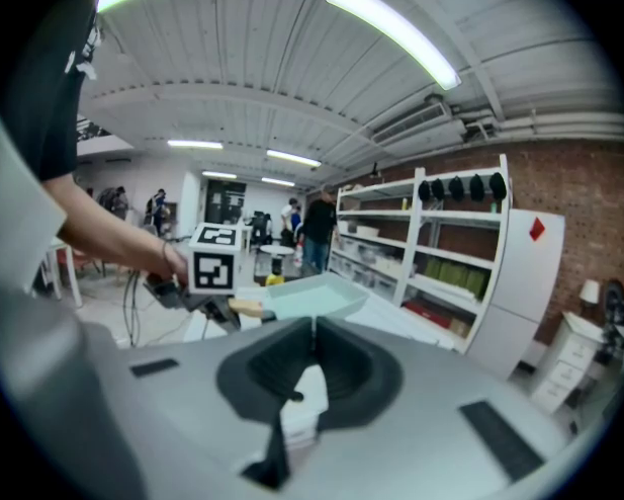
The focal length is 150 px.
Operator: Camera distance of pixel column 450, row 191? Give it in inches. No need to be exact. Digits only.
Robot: 46
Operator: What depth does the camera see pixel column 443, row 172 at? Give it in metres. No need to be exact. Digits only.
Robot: 1.69
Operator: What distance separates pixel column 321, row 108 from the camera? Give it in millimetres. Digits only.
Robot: 1765
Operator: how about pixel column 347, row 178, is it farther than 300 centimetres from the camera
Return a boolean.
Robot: True
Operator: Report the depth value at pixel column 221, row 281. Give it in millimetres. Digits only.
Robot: 180
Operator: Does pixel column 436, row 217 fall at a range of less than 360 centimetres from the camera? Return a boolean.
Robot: True
